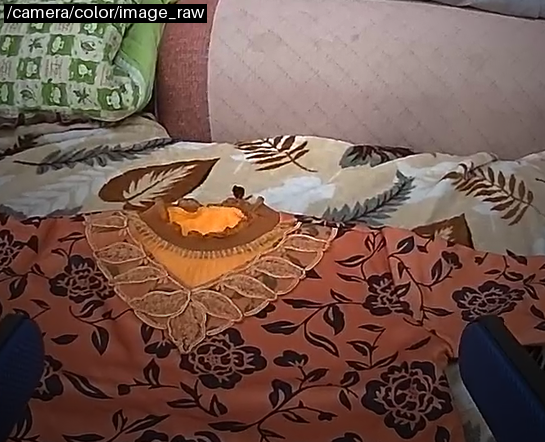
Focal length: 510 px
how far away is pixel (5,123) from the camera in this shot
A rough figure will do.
Roughly 70 cm.
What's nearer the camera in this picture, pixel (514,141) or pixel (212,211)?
Pixel (212,211).
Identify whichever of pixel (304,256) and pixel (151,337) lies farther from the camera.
Pixel (304,256).
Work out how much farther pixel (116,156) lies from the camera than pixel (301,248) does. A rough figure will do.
Roughly 16 cm.
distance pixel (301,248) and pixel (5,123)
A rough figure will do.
Roughly 50 cm.
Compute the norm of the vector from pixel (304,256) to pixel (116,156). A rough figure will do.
Roughly 34 cm.
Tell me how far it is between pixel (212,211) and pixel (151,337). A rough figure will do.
Roughly 20 cm.
